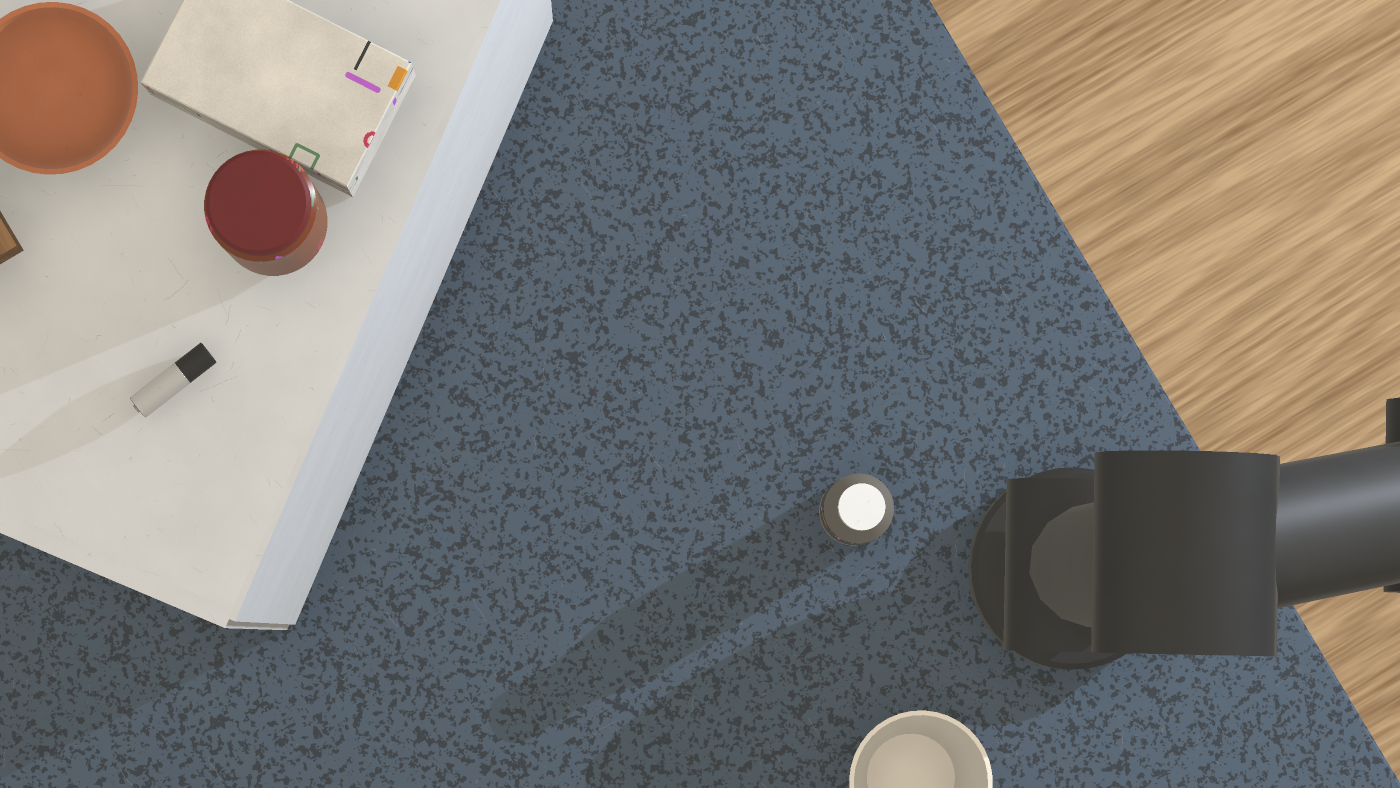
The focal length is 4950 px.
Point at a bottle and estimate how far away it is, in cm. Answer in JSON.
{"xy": [856, 509], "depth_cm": 316.7}
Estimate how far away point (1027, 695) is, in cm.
327.8
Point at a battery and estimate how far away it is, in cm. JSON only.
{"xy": [172, 380], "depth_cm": 273.3}
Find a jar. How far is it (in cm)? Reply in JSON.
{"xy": [265, 212], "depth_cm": 262.3}
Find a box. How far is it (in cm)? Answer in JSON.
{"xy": [282, 83], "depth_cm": 269.5}
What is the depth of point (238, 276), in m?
2.75
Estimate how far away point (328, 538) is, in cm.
324.0
